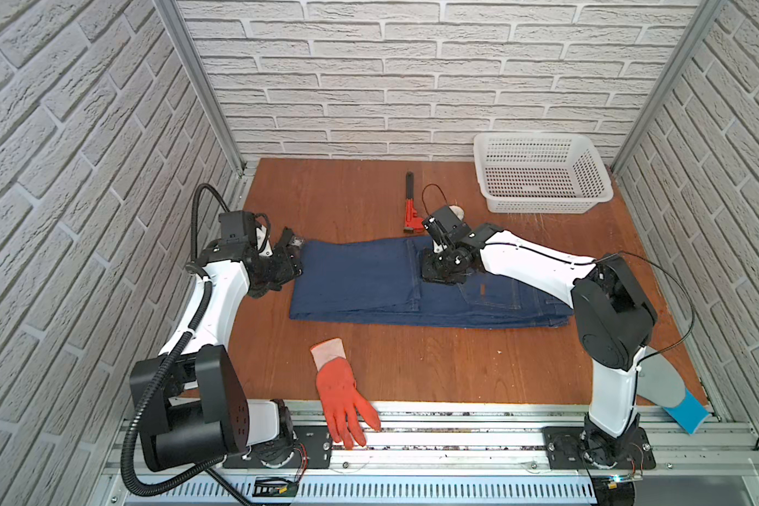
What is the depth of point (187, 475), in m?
0.434
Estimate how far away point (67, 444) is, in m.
0.645
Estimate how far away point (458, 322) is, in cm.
91.5
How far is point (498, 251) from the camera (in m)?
0.639
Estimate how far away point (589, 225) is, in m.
1.119
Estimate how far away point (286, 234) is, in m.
1.056
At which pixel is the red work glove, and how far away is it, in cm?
(345, 408), 78.3 cm
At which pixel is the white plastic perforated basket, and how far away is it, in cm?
(560, 172), 124.1 cm
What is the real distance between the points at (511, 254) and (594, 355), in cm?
17.8
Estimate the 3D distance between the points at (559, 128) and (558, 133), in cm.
1.4
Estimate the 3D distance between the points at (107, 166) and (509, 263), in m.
0.729
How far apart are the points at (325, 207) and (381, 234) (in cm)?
19.3
